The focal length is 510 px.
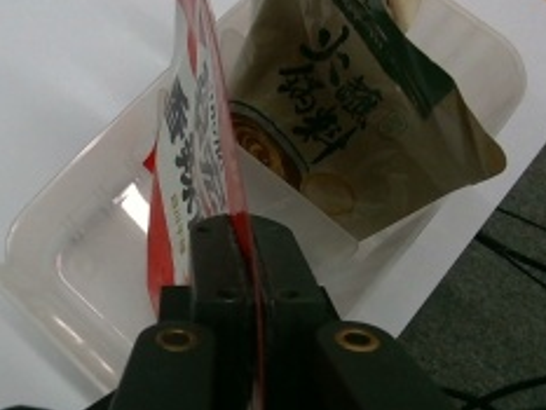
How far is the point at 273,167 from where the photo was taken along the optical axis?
0.268 metres

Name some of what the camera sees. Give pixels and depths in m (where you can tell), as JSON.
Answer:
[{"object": "red packet", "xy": [205, 167]}, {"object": "brown sachet", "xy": [352, 120], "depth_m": 0.230}, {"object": "tub", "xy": [83, 284], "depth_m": 0.274}]

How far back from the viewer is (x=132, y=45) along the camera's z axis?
327mm

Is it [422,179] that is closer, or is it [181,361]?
[181,361]

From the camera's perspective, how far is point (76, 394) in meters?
0.255

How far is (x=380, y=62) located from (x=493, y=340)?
961mm

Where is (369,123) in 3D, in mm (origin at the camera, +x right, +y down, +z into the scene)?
(39, -34, 225)

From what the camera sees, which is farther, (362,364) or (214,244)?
(214,244)

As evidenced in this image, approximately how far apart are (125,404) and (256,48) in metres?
0.203

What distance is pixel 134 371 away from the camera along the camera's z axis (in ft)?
0.211

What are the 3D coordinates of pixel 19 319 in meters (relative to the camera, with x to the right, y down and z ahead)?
(-0.140, 0.064, 0.262)

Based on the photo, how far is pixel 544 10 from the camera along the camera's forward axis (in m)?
0.388

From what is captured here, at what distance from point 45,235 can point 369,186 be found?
7.05 inches

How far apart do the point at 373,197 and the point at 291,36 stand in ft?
0.266

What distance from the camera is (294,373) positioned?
80mm

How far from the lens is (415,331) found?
3.297ft

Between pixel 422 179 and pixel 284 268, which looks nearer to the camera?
pixel 284 268

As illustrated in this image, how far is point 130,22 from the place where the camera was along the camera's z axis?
332mm
